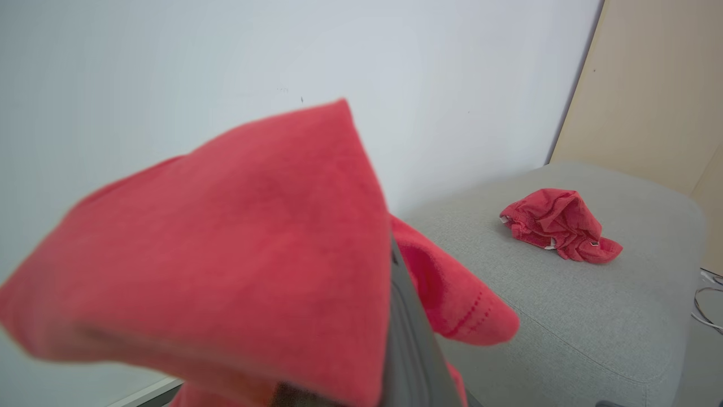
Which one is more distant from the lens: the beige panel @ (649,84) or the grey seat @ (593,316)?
The beige panel, by depth.
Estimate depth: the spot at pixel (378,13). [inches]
Approximately 20.2 inches.
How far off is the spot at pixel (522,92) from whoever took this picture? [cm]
Approximately 93.3 centimetres.
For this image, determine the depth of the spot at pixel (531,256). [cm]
It's about 51.3 centimetres away.
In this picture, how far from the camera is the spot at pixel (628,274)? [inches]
Maybe 18.8 inches.
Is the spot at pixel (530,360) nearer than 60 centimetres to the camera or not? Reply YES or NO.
YES.
